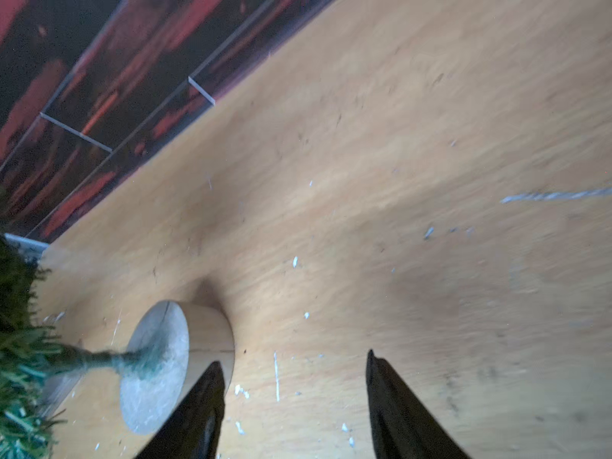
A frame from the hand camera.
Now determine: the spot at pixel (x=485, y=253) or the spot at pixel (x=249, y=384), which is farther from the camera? The more distant is the spot at pixel (x=249, y=384).
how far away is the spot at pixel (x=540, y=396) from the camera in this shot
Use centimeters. Estimated at 13.6 centimeters.
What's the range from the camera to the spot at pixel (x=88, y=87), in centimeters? Depth: 39.8 centimeters.
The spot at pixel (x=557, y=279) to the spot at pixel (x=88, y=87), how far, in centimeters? I get 60.5 centimeters.
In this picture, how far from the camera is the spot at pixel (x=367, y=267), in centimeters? Maybe 20.1 centimeters.
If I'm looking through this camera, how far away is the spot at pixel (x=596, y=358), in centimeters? That's 13.2 centimeters.
